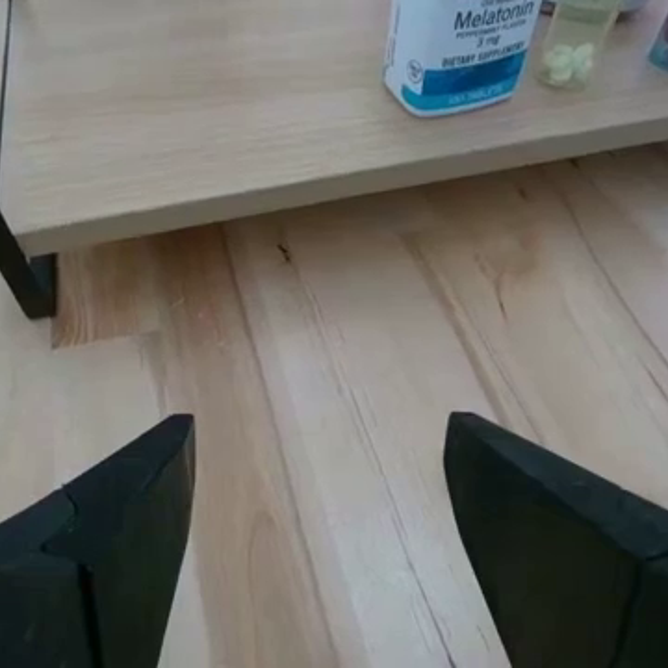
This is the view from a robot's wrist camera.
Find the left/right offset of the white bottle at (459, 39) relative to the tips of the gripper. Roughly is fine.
2 inches to the right
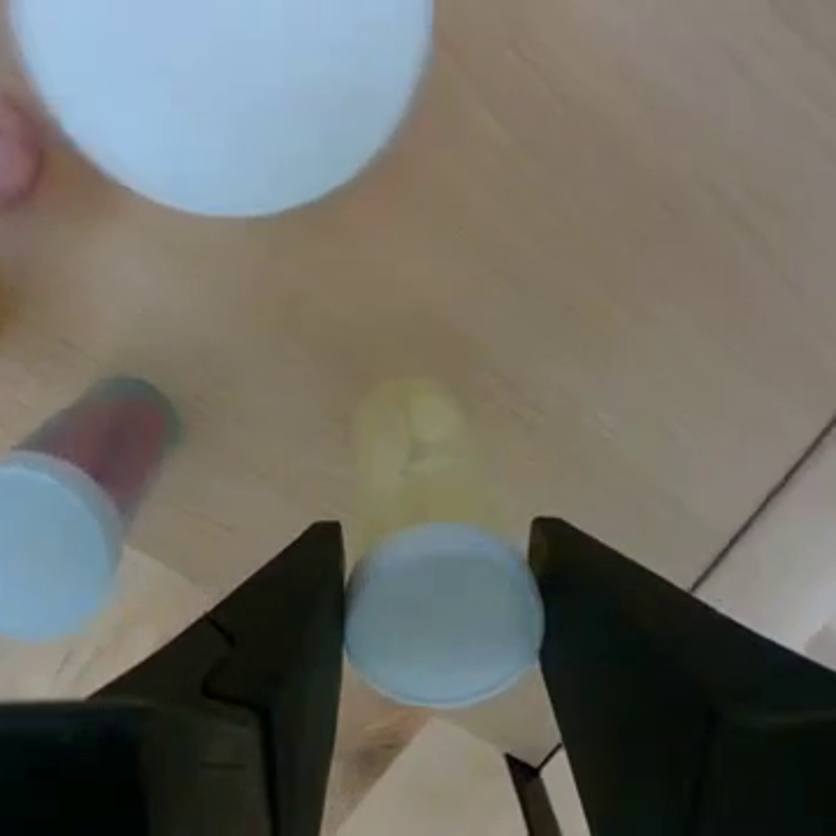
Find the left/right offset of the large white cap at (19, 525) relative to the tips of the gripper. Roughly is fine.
2 inches to the left
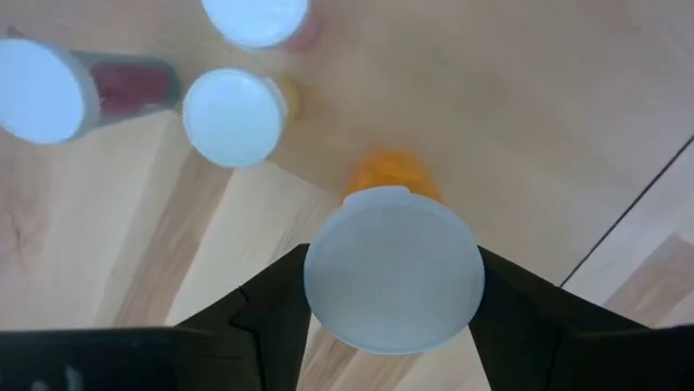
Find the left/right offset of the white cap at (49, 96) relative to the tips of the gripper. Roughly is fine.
3 inches to the left
